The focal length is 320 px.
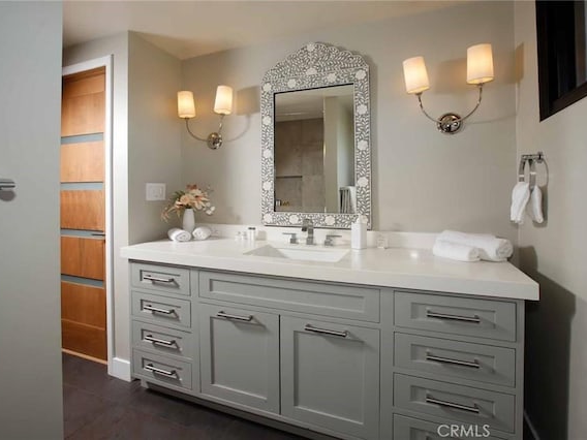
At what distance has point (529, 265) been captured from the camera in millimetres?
1616

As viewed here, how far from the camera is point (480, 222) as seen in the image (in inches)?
70.9

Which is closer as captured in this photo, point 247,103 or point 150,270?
point 150,270

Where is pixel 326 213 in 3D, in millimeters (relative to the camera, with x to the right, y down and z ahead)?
(209, -44, 2074)

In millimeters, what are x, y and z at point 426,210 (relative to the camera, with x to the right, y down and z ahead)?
(776, -58, 1894)

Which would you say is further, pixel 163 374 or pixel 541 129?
pixel 163 374

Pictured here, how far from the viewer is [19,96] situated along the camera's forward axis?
2.54 ft

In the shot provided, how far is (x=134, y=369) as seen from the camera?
1931 mm

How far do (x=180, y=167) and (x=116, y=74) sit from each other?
737 millimetres

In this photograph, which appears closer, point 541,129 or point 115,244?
point 541,129

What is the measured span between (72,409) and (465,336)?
6.96 ft

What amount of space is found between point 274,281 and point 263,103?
129 cm

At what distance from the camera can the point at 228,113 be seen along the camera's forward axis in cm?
222

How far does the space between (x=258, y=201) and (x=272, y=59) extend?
0.98 metres

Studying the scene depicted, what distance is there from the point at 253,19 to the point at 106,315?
2197 millimetres

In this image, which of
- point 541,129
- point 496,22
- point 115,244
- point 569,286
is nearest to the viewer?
point 569,286

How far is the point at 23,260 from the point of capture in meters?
0.79

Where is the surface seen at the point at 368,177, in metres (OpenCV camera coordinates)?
(0.46, -0.26, 1.97)

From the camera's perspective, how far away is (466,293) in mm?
1234

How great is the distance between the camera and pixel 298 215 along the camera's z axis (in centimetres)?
215

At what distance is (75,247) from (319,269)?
199 cm

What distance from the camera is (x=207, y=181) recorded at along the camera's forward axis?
2.40 metres

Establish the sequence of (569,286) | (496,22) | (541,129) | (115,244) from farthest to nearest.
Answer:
(115,244), (496,22), (541,129), (569,286)
